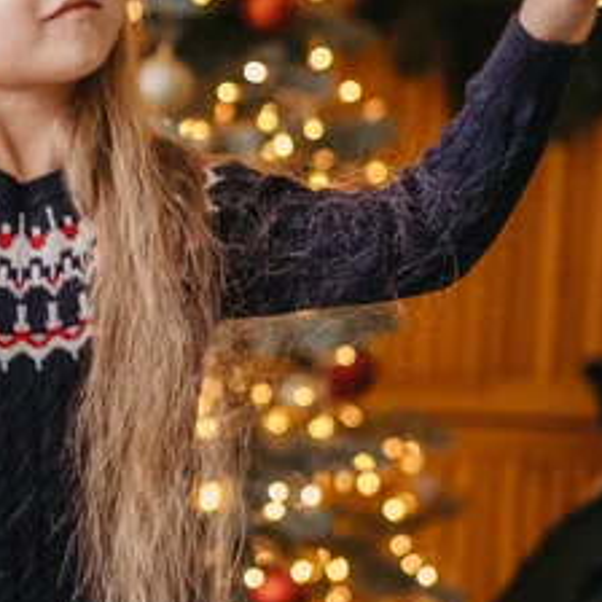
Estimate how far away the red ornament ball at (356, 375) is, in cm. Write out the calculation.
Edge pixels: (355, 350), (355, 401)
Real span ≈ 6.4 cm
Span in the image = 401 - 350 = 51 px
Focal length ≈ 2060 px
Distance = focal length * real span / span in the image = 2060 * 6.4 / 51 = 258.5 cm
